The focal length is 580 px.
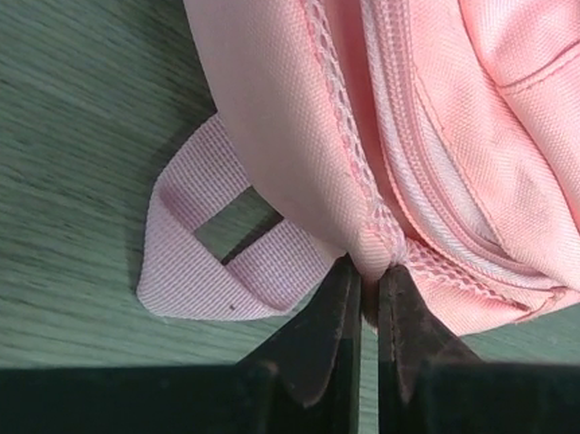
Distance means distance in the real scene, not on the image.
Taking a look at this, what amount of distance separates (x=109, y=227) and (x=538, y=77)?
0.117 m

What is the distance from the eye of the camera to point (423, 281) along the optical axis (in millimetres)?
144

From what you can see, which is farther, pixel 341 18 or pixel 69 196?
pixel 69 196

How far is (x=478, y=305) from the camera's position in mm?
156

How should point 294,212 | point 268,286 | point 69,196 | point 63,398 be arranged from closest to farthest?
point 63,398 < point 294,212 < point 69,196 < point 268,286

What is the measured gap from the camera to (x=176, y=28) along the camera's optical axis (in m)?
0.161

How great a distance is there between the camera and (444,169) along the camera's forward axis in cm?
12.9

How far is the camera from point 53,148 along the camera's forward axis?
15.3 centimetres

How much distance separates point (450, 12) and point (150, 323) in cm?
12.1

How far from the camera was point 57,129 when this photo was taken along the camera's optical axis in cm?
15.2

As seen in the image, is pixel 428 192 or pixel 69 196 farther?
pixel 69 196

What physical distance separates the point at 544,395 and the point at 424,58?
0.324 ft

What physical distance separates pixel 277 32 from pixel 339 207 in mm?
37

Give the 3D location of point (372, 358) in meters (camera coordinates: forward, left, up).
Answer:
(0.082, -0.012, -0.020)

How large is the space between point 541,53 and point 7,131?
12.6cm

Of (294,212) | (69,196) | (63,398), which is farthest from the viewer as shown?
(69,196)

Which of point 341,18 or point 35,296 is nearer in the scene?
point 341,18

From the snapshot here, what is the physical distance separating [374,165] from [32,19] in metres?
0.088

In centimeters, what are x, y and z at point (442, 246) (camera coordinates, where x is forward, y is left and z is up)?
(13.6, -3.7, -0.7)

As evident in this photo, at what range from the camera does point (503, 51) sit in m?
0.123

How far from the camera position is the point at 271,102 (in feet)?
0.392

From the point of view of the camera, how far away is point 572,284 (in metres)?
0.154

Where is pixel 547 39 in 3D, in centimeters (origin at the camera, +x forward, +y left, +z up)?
(12.2, -5.7, 4.0)
